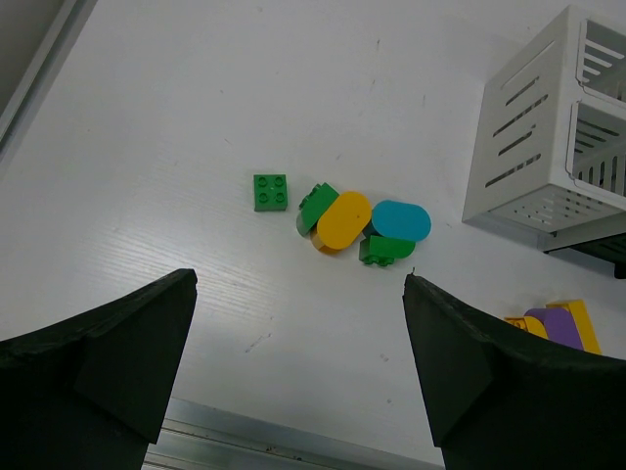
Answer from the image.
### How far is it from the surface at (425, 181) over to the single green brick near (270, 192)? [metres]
About 0.178m, straight-line.

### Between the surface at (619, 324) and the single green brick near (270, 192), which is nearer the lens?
I'd say the single green brick near (270, 192).

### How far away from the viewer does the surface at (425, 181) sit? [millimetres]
The depth is 429mm.

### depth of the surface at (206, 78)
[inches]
Roughly 15.8in from the viewpoint.

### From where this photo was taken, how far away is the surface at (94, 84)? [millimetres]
I'd say 375mm.

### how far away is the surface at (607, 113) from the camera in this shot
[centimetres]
Its depth is about 33.1cm.

